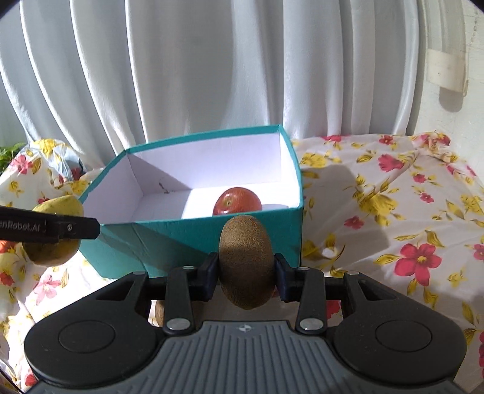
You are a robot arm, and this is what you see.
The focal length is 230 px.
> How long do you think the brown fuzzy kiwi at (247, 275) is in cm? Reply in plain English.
Around 6 cm long.
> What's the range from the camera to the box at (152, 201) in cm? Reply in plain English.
The box at (152, 201) sits about 41 cm away.
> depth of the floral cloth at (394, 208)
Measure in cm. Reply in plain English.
31 cm or so.
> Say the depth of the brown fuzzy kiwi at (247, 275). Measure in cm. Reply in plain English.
It's roughly 11 cm from the lens.
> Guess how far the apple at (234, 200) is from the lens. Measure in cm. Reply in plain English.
29 cm.
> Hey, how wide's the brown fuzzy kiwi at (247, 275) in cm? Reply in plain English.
It measures about 3 cm.
